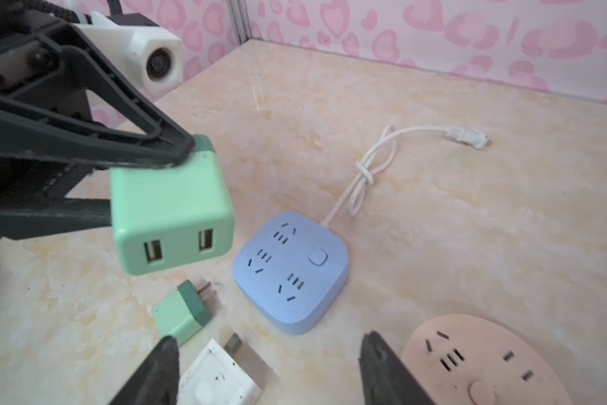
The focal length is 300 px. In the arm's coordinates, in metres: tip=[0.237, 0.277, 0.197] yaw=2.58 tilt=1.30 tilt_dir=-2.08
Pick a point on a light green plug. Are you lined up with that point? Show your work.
Light green plug: pixel (168, 211)
Spot straight below the gripper: below the image
Error right in the image ≈ -0.025 m
Error up in the image ≈ 0.030 m
Image right, in the arm's axes = (cos(yaw), sin(yaw)) = (cos(2.58), sin(2.58)) = (-0.846, 0.533)
Image up, in the arm's axes = (-sin(yaw), cos(yaw)) = (-0.533, -0.846)
Move = error right * image right + error up * image up = -0.025 * (-0.846, 0.533) + 0.030 * (-0.533, -0.846) = (0.005, -0.039) m
New position = tip + move = (0.237, 0.277) + (0.005, -0.039) = (0.242, 0.238) m
Length of the move = sqrt(0.005^2 + (-0.039)^2) = 0.039 m
Lined up (within 0.02 m)? 0.039 >= 0.02, so no
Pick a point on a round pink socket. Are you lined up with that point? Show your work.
Round pink socket: pixel (489, 378)
Spot straight below the gripper: below the image
Error right in the image ≈ 0.125 m
Error up in the image ≈ 0.025 m
Image right, in the arm's axes = (cos(yaw), sin(yaw)) = (cos(2.58), sin(2.58)) = (-0.846, 0.533)
Image up, in the arm's axes = (-sin(yaw), cos(yaw)) = (-0.533, -0.846)
Move = error right * image right + error up * image up = 0.125 * (-0.846, 0.533) + 0.025 * (-0.533, -0.846) = (-0.119, 0.045) m
New position = tip + move = (0.237, 0.277) + (-0.119, 0.045) = (0.118, 0.322) m
Length of the move = sqrt((-0.119)^2 + 0.045^2) = 0.127 m
Lined up (within 0.02 m)? 0.127 >= 0.02, so no
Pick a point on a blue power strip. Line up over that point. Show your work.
Blue power strip: pixel (291, 271)
Spot straight below the gripper: below the image
Error right in the image ≈ -0.004 m
Error up in the image ≈ 0.117 m
Image right, in the arm's axes = (cos(yaw), sin(yaw)) = (cos(2.58), sin(2.58)) = (-0.846, 0.533)
Image up, in the arm's axes = (-sin(yaw), cos(yaw)) = (-0.533, -0.846)
Move = error right * image right + error up * image up = -0.004 * (-0.846, 0.533) + 0.117 * (-0.533, -0.846) = (-0.059, -0.101) m
New position = tip + move = (0.237, 0.277) + (-0.059, -0.101) = (0.178, 0.176) m
Length of the move = sqrt((-0.059)^2 + (-0.101)^2) = 0.117 m
Already lined up (within 0.02 m)? 0.117 >= 0.02, so no
